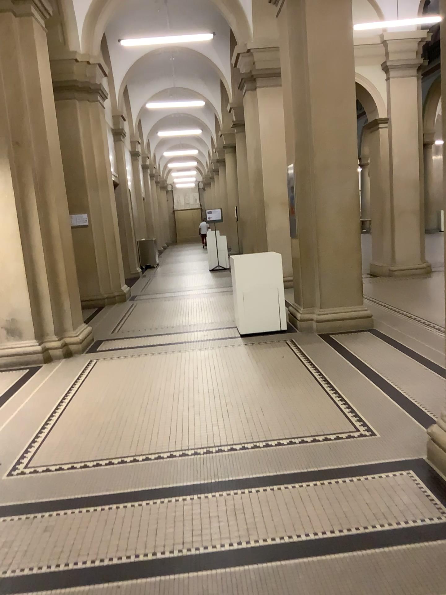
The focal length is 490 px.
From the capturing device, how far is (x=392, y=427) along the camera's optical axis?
3.31m

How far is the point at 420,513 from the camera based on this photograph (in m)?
2.37

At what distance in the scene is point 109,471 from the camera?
306 cm

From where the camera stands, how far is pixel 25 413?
163 inches

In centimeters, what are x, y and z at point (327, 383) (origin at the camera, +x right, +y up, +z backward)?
(89, -75, -425)

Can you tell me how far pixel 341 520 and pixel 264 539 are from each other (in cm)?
39

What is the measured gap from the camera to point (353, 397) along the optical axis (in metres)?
3.89

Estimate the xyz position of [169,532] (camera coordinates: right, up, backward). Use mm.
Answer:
(-264, -1150, -2406)

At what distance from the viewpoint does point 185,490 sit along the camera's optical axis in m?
2.77

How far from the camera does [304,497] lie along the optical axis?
2.60 metres

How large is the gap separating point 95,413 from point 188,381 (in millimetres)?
957

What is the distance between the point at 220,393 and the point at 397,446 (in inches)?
64.0

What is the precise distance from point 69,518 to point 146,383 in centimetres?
208

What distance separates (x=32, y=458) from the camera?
3.34 metres

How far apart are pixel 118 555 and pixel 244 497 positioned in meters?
0.71

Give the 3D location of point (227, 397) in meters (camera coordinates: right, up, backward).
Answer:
(0.03, -0.85, -4.14)

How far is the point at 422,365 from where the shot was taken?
14.5 feet
